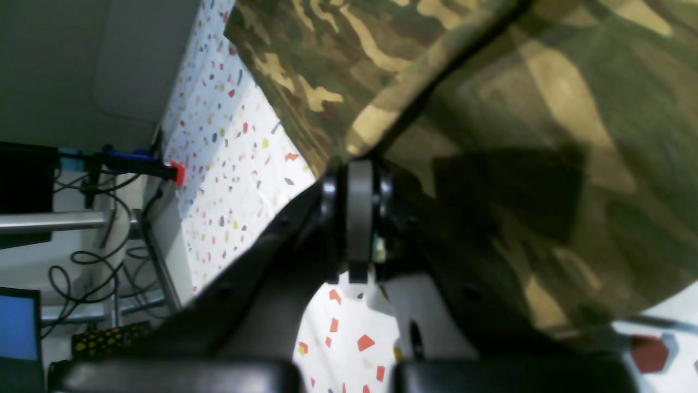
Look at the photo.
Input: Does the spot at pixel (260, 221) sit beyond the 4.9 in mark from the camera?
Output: yes
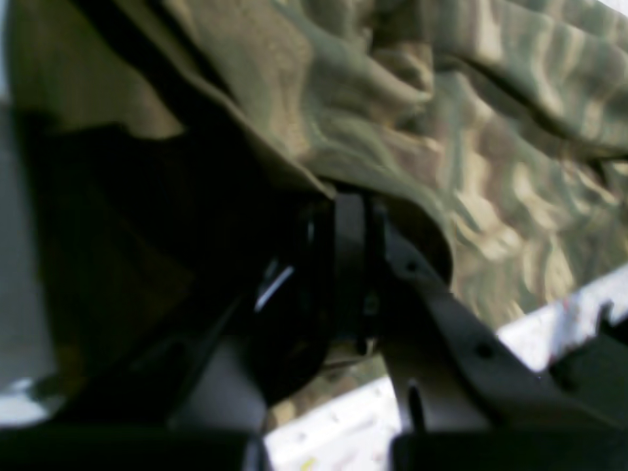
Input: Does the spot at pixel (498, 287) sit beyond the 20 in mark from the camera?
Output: no
